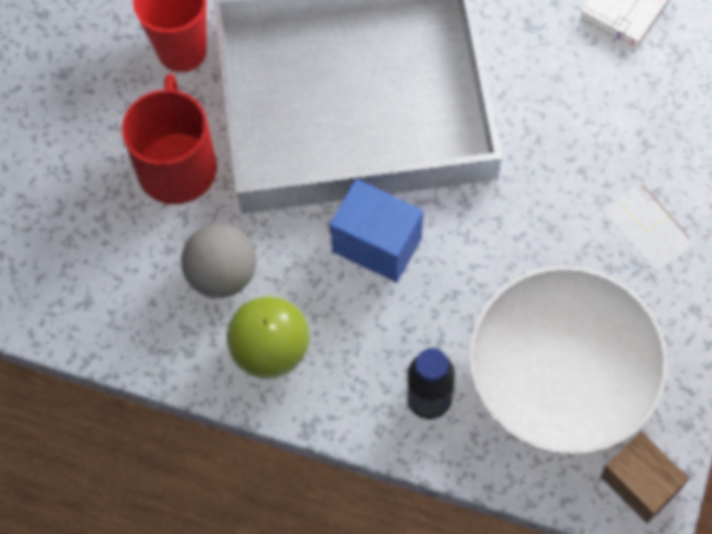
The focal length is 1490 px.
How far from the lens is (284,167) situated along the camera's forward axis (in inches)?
61.54

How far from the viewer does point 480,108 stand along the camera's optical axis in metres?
1.578

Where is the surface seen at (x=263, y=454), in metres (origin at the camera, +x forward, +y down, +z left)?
(2.156, 0.268, 0.132)

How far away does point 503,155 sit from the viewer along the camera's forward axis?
156.7 cm

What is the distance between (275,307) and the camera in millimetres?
1431

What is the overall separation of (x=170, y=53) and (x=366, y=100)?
0.689 ft

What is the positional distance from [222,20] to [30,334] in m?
0.393

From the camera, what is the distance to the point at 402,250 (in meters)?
1.455

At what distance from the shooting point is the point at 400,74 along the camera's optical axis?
1604 mm

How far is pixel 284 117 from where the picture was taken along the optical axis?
158.6 centimetres

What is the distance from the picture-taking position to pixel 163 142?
1.576 meters

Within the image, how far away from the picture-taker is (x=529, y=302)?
1.475 m

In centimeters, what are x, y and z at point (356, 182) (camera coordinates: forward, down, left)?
(148.0, -8.4, 0.0)

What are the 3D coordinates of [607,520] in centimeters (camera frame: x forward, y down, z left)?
(141.3, 24.2, -23.9)
